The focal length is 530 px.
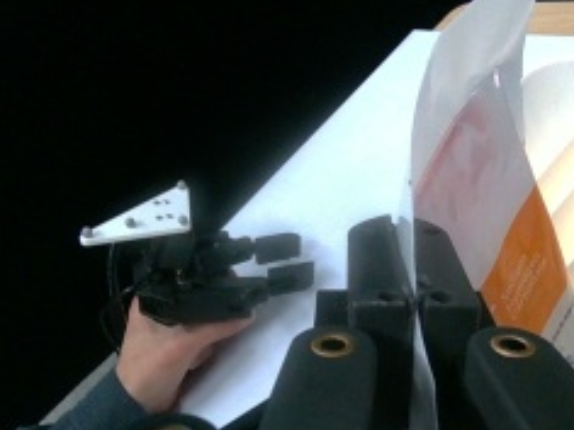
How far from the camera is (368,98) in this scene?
2.028ft

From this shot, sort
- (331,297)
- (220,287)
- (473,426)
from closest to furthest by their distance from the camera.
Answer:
1. (473,426)
2. (331,297)
3. (220,287)

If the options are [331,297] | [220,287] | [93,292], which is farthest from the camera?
[93,292]

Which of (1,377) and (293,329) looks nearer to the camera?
(293,329)

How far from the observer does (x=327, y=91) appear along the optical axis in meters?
1.392

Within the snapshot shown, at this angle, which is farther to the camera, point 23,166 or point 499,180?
point 23,166

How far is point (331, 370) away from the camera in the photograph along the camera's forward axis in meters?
0.067

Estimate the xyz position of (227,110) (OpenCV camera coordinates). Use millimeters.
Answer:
(-135, -243, 1265)

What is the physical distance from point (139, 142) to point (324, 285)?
0.835m

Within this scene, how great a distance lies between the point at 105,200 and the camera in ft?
3.912

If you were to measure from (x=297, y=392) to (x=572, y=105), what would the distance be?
0.337 metres

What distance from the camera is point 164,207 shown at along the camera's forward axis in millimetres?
404

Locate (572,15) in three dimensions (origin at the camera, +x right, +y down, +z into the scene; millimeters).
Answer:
(293, -205, 522)

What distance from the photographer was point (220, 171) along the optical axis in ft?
4.258

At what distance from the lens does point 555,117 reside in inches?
13.28

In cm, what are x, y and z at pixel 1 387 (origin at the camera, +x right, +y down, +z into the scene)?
(-62.4, 38.1, 120.7)

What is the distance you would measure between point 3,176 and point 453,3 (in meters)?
1.250

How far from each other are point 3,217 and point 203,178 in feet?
1.360

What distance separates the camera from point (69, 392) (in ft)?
4.311

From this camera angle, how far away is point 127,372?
16.74 inches

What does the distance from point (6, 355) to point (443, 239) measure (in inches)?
50.99

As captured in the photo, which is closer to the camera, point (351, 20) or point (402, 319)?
point (402, 319)
